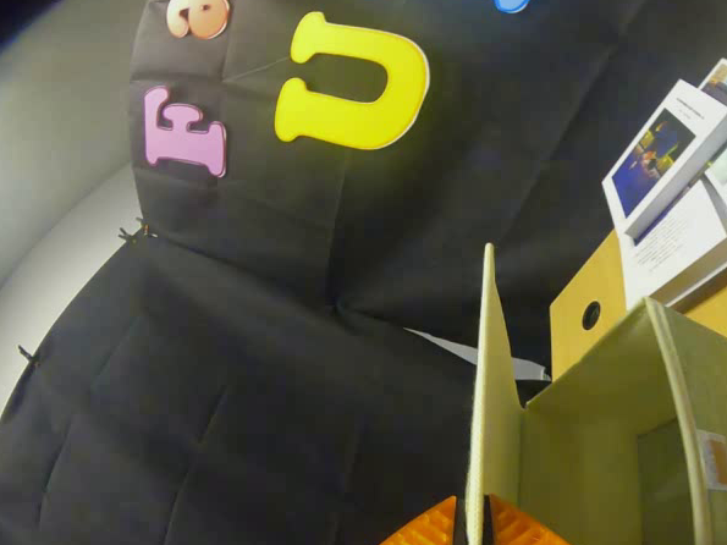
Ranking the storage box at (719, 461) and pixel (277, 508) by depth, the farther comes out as pixel (277, 508).
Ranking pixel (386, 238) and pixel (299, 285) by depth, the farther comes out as pixel (299, 285).
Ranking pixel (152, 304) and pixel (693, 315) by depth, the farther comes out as pixel (152, 304).
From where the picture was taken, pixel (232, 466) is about 71 centimetres away.
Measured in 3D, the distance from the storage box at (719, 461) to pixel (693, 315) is 30 centimetres.
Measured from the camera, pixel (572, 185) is 67 centimetres away.
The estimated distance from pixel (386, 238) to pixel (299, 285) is 33 centimetres.
